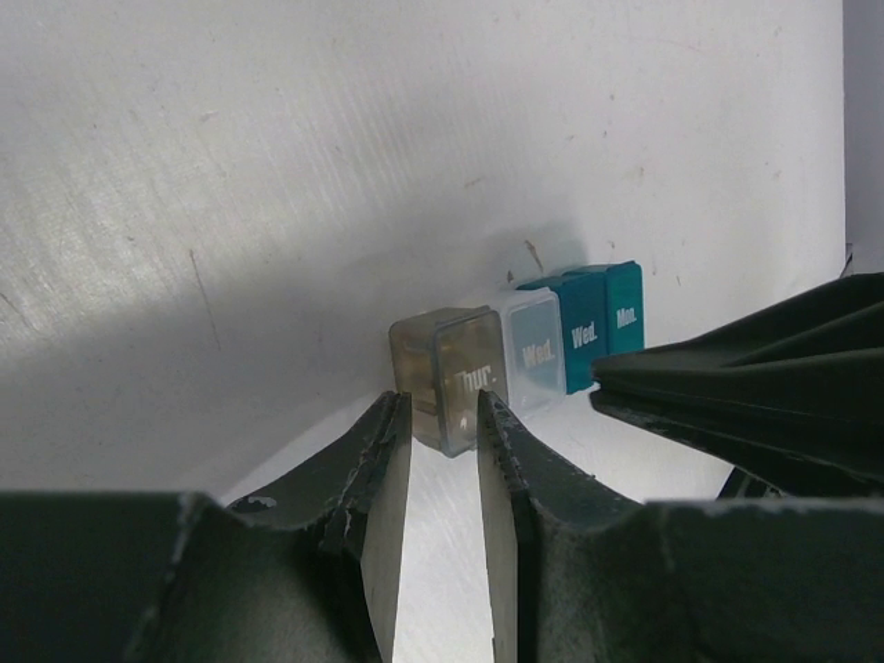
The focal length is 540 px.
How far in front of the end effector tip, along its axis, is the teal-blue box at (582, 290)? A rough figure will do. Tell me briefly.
Around 5 cm to go.

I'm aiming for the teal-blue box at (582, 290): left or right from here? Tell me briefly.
right

